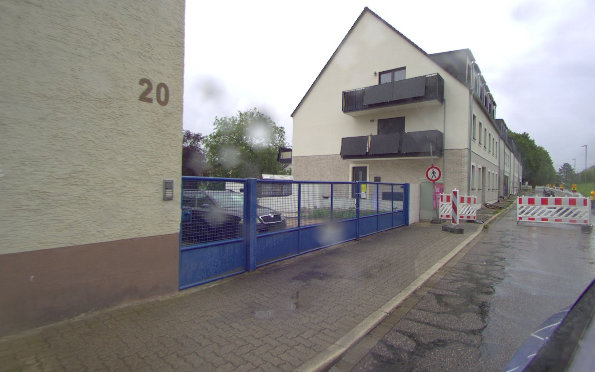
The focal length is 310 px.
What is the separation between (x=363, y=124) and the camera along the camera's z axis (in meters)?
20.2

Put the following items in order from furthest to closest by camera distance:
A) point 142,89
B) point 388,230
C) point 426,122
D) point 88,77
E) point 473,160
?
point 426,122 → point 473,160 → point 388,230 → point 142,89 → point 88,77

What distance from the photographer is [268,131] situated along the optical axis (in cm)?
4578

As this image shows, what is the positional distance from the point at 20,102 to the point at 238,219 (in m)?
2.94

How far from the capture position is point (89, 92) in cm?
320

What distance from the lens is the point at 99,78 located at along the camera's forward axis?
3272 millimetres

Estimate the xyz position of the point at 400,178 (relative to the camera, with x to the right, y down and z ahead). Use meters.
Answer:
(6.46, -0.26, 18.55)

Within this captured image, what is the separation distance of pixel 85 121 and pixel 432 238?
8.30 meters

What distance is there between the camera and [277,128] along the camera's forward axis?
151 ft

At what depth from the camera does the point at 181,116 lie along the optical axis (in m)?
4.06

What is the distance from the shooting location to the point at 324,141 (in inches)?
870

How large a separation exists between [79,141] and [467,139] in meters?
17.5

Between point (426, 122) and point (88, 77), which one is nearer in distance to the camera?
point (88, 77)

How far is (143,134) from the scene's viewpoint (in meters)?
3.68

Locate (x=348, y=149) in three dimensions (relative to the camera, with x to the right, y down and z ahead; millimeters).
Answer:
(3383, -1955, 19043)

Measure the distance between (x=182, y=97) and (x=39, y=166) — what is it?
1737 mm

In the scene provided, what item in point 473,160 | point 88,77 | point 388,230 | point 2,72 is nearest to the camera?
point 2,72

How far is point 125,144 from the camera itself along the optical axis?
3.51 metres

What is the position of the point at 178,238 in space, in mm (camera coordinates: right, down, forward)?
(-3502, 1627, 9339)

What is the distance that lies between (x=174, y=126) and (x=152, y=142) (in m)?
0.37

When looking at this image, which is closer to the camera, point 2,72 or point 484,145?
point 2,72

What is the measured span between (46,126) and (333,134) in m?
19.5

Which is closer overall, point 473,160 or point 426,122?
point 473,160
